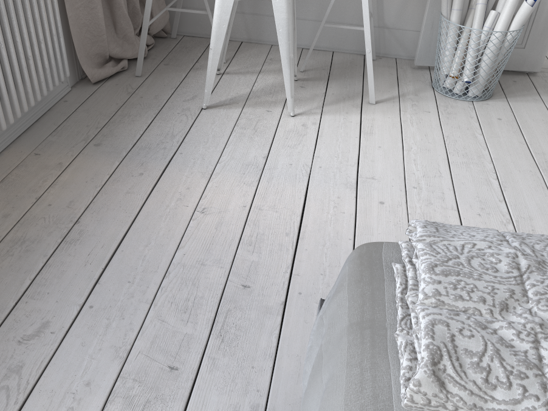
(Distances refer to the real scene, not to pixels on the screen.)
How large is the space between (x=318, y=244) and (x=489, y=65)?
1437mm

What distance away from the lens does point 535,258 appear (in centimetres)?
76

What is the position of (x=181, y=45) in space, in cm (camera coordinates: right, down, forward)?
(-51, -89, 296)

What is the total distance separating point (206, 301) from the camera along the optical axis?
145 centimetres

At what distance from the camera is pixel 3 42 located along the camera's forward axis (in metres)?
1.75

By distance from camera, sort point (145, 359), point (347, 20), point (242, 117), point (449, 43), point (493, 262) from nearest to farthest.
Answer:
point (493, 262) → point (145, 359) → point (242, 117) → point (449, 43) → point (347, 20)

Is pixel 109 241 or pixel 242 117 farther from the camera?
pixel 242 117

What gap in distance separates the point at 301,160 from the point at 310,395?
1.40 meters

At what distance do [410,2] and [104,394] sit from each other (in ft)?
8.04

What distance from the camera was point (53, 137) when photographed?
2091 mm

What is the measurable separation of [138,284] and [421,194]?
1.03 m

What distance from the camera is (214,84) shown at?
258 cm

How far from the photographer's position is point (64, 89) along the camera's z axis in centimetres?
240

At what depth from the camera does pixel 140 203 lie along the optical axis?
178cm

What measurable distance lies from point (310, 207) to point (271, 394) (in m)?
0.73

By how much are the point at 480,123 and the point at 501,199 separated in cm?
59

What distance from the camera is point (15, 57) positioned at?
1828 mm

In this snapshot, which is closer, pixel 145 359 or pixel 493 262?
pixel 493 262

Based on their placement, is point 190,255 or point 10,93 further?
point 10,93

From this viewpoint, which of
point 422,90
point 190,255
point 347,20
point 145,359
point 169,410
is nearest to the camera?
point 169,410

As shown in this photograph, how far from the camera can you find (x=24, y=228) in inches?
64.5

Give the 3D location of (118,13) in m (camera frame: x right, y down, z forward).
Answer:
(-0.72, -0.89, 2.46)

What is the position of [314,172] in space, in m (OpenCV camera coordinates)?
(0.15, -0.12, 1.99)
